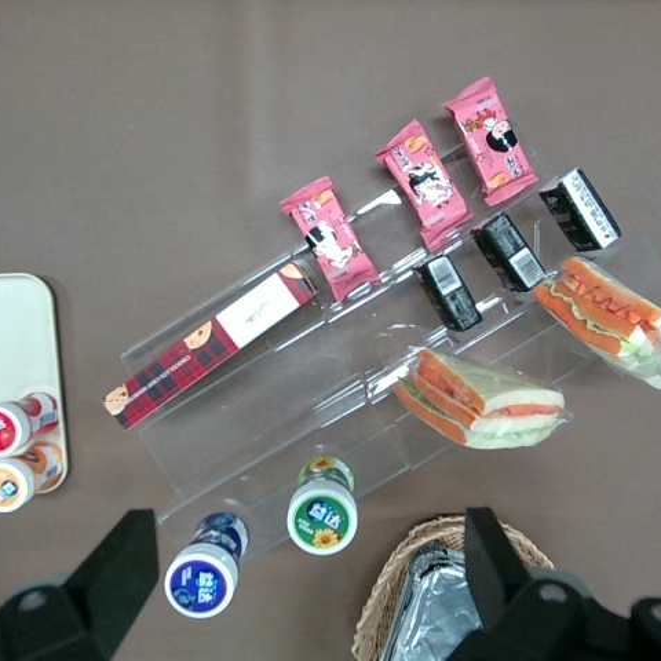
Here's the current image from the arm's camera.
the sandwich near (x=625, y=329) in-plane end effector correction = 20 centimetres right, then 3 centimetres up
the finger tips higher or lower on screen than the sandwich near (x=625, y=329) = lower
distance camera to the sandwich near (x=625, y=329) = 37 centimetres
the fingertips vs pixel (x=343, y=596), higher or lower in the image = higher
